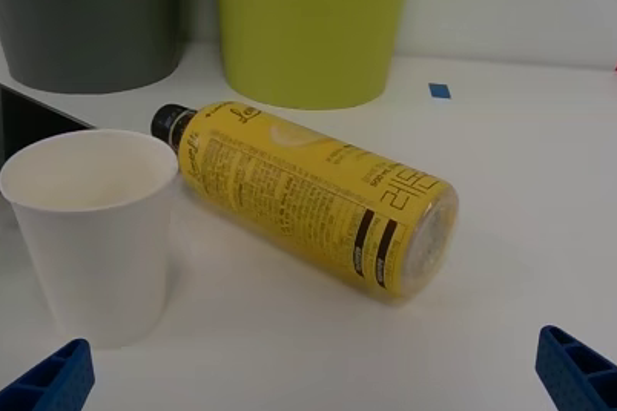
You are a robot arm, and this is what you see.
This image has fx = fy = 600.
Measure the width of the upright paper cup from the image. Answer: 63 millimetres
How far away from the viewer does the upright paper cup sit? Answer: 234 millimetres
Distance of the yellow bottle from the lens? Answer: 312 millimetres
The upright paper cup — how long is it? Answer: 100 millimetres
